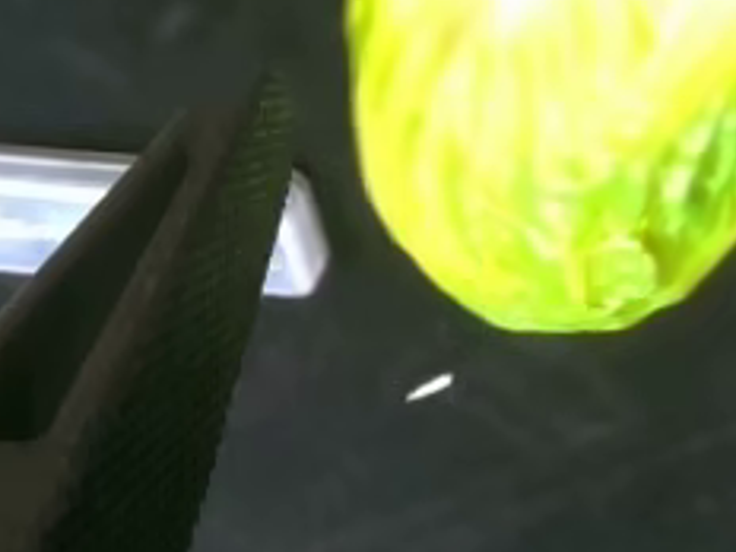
1. Looking at this photo, what's the depth of the cabbage at [629, 71]?
5.4 in
2. What's the camera's distance to point [112, 274]?
4.1 in
3. Not the pixel distance, the real one: how far is point [7, 452] from point [128, 65]?
7.0 in
4. Tell me the distance between the camera and point [693, 30].
5.1 in
5. What distance separates the cabbage at [629, 71] from point [693, 30]?
0.4 in
6. Distance from camera to point [201, 296]: does it exceed 5 in?
No
